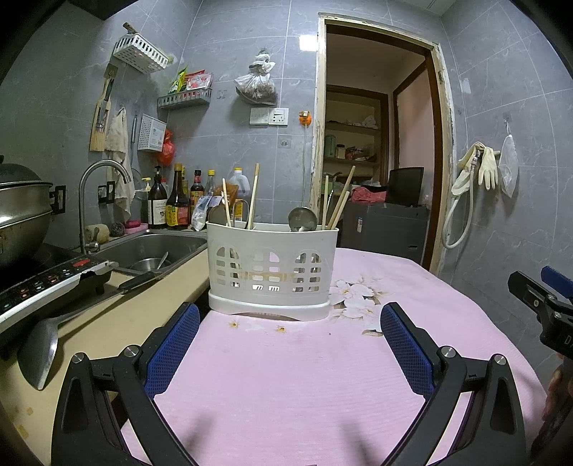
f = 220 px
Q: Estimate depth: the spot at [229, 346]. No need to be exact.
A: 23 centimetres
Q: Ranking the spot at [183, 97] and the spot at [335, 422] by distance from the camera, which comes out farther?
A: The spot at [183, 97]
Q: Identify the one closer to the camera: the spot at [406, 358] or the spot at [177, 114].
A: The spot at [406, 358]
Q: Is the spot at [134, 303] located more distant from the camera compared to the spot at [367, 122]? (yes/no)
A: No
